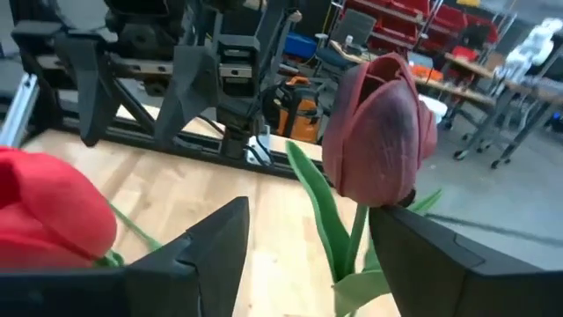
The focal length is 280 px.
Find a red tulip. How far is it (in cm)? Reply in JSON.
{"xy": [380, 133], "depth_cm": 8.9}
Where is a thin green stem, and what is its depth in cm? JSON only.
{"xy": [362, 210], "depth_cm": 10.9}
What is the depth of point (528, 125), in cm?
320.1
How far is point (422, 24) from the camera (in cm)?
362.6
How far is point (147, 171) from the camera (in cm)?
52.4
